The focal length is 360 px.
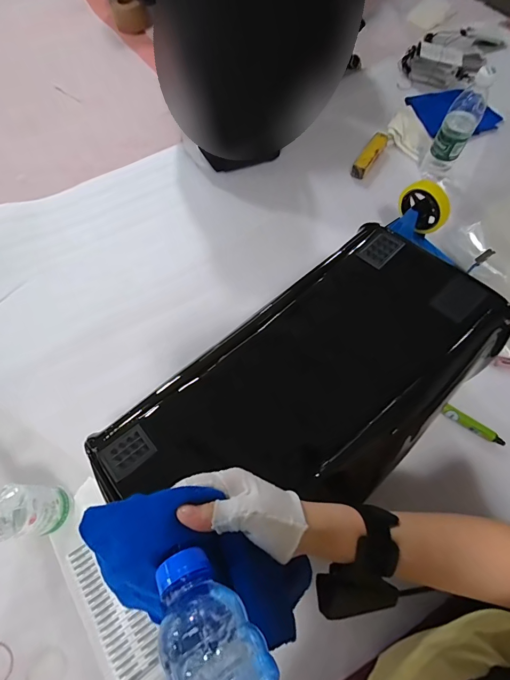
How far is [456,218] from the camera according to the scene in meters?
0.816

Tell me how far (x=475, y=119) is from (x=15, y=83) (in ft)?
3.988

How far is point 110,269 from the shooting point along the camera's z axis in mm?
808

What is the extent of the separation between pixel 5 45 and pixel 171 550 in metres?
1.561

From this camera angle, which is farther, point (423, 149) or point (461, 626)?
point (423, 149)

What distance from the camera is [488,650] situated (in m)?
0.373

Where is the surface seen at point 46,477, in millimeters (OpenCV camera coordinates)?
(-344, 227, 601)

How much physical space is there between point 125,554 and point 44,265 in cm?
71.3

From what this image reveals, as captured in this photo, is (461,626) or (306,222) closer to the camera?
(461,626)

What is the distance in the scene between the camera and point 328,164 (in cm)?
85.0

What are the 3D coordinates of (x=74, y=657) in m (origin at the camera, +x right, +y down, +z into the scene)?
(-0.258, 0.455, 0.523)

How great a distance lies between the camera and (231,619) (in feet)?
0.825

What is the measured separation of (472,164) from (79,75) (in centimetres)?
110.1

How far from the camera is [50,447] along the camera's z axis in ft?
2.073

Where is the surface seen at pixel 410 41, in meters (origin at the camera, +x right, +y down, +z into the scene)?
(0.433, -0.831, 1.016)

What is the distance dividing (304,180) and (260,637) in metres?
0.828

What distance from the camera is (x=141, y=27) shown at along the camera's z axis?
1174 mm

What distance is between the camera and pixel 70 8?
3.969ft

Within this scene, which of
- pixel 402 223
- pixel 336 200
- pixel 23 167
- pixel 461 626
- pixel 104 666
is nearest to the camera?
pixel 461 626

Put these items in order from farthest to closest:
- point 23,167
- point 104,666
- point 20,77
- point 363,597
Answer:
point 20,77, point 23,167, point 104,666, point 363,597

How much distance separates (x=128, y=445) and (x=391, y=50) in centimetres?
122.5

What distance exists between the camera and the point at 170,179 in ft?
2.828

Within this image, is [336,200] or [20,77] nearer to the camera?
[336,200]
